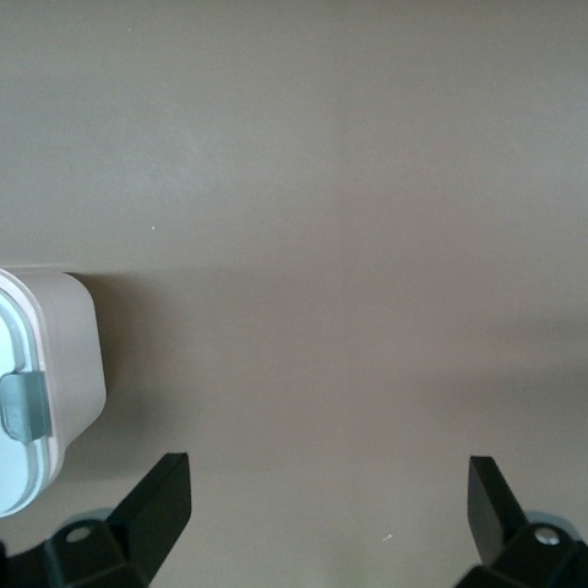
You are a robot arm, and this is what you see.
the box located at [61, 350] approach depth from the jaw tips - 310 mm
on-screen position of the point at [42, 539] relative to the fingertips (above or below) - below
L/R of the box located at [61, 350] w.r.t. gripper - left
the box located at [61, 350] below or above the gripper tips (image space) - above
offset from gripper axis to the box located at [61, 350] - left by 292 mm, then down by 31 mm
